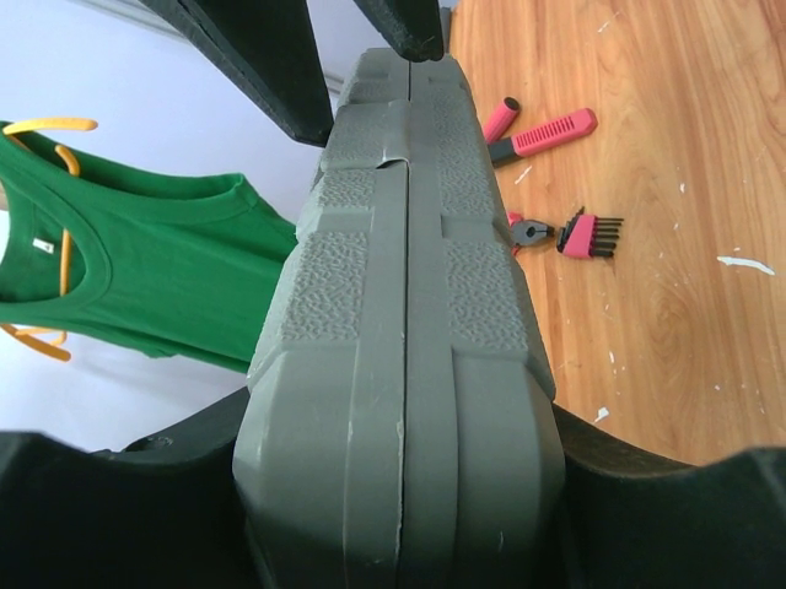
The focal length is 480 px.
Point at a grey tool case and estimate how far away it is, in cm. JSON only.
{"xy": [448, 383], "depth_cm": 6.8}
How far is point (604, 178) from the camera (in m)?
0.384
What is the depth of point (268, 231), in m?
0.472
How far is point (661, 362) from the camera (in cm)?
31.0
